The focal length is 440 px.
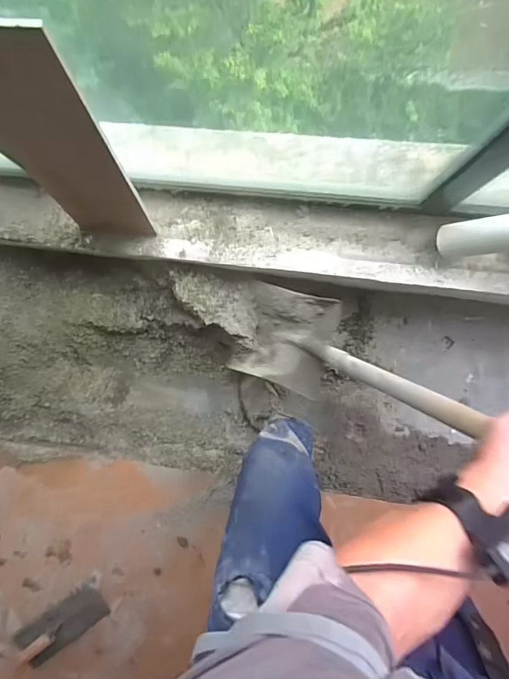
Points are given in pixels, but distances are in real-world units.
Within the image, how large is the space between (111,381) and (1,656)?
0.80 meters

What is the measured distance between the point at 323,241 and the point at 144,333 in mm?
526

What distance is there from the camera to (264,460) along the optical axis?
0.76 meters

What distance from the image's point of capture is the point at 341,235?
1049 millimetres

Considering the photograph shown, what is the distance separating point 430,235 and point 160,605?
1155mm

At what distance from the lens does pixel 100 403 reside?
123.1 centimetres

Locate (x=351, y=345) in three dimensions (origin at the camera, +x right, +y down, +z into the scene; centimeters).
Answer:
(25.9, 1.4, 122.3)

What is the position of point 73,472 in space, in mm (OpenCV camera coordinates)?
(-492, 358, 1164)

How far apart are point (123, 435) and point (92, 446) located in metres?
0.09

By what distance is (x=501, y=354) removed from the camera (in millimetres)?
1236

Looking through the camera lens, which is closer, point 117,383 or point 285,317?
point 285,317

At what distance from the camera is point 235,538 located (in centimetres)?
63.8

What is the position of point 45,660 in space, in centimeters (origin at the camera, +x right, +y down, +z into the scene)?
(-55.0, 84.1, 113.6)

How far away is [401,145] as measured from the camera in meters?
1.08

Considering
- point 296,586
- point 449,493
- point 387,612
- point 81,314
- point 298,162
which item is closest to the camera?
point 296,586

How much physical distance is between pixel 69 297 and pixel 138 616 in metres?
0.89

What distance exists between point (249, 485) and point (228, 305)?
0.52m

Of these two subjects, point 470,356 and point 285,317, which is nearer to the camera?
point 285,317

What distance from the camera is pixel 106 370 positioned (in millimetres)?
1244

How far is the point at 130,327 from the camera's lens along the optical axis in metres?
1.17

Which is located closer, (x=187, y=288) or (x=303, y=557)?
(x=303, y=557)

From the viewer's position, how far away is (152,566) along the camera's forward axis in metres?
1.19

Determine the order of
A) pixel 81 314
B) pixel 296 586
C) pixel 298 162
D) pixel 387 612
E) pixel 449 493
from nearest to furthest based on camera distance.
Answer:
pixel 296 586 → pixel 387 612 → pixel 449 493 → pixel 298 162 → pixel 81 314
